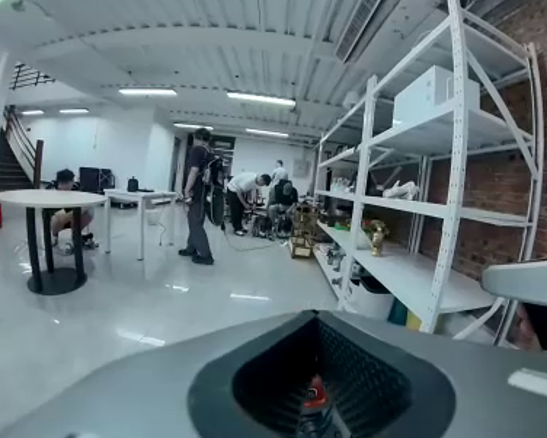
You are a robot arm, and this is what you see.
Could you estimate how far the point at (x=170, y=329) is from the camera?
137.2 cm
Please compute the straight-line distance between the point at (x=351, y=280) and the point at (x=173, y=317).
132.5 cm
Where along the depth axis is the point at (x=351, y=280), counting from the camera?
154.6 cm
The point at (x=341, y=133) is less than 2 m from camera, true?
no
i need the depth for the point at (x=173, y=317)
150.9 cm
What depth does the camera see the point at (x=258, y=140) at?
521.9 cm
